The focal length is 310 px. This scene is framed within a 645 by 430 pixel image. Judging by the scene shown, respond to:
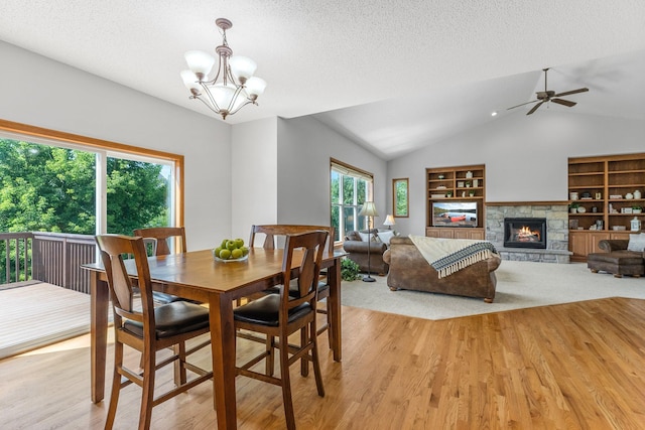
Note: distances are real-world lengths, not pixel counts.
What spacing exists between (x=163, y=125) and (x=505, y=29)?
3497 mm

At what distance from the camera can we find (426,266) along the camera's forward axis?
4188mm

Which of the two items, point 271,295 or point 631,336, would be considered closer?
point 271,295

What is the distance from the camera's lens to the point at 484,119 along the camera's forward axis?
25.4ft

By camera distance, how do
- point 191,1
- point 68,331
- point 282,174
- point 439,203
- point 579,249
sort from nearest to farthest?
point 191,1, point 68,331, point 282,174, point 579,249, point 439,203

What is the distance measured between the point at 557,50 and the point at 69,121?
430 cm

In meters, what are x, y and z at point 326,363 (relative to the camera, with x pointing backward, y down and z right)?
(-2.36, 1.12, 0.03)

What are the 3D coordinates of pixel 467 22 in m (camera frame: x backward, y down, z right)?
(-2.19, -1.35, 1.02)

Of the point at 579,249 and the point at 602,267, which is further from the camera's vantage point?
the point at 579,249

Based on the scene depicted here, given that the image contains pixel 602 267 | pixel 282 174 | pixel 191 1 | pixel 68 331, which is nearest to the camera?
pixel 191 1

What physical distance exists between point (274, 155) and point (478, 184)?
644 centimetres

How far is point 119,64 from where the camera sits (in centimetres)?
278

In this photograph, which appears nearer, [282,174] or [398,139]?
[282,174]

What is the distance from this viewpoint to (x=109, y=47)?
2500 millimetres

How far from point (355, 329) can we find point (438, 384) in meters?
1.07

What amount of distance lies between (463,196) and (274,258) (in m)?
7.70

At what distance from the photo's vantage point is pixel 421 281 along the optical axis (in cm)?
424

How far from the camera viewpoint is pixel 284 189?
4422 mm

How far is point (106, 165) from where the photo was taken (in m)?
3.25

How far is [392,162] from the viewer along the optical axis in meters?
9.30

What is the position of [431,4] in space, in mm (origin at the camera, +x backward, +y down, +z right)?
(-2004, -1356, 704)

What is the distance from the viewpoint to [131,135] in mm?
3338

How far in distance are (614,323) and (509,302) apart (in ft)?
3.17
